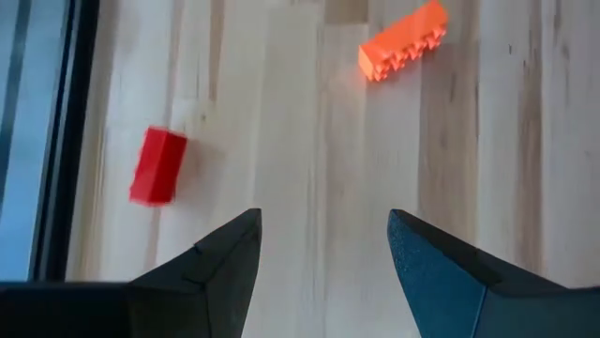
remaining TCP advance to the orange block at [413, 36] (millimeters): 140
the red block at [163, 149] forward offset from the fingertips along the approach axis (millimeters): 143
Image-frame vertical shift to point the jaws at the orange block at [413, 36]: up
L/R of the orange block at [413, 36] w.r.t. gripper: right
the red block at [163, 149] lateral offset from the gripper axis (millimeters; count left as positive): +125
